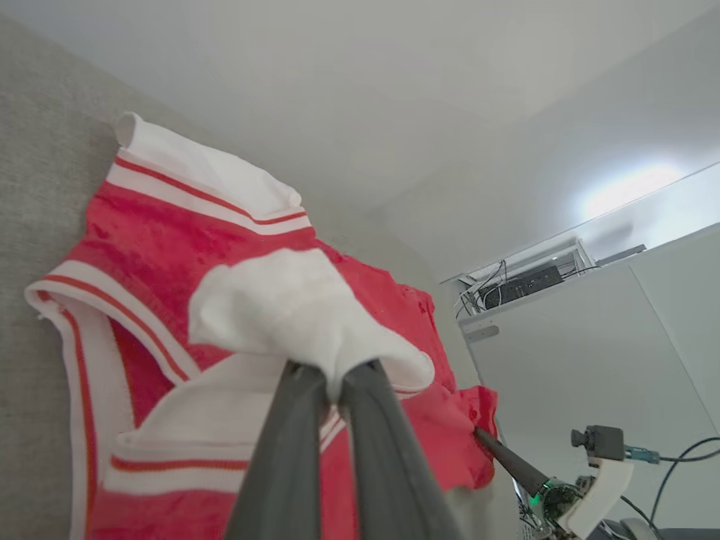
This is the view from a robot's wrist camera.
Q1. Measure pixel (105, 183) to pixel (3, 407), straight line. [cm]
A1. 11.6 cm

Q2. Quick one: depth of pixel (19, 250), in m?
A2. 0.140 m

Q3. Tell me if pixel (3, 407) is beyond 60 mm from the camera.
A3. yes

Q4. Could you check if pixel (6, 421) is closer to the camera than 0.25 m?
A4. yes

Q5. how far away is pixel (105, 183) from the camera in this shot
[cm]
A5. 18.3 cm

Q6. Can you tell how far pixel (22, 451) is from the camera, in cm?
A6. 11.7 cm

